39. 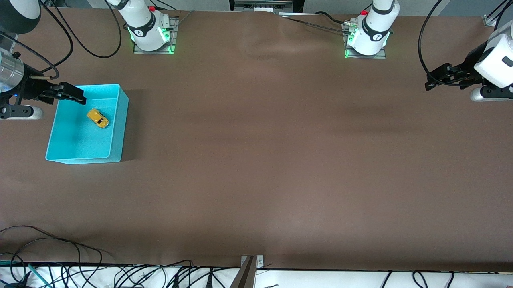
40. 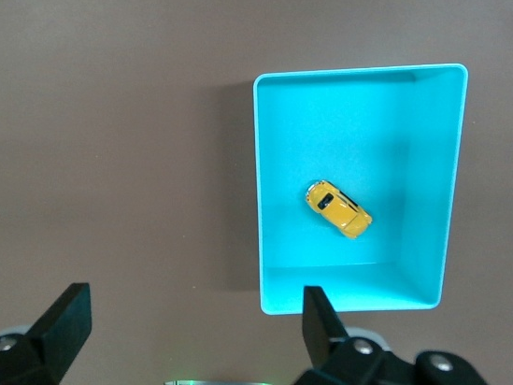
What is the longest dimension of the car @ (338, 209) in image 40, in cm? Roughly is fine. about 10 centimetres
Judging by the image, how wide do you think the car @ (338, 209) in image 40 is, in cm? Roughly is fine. about 4 centimetres
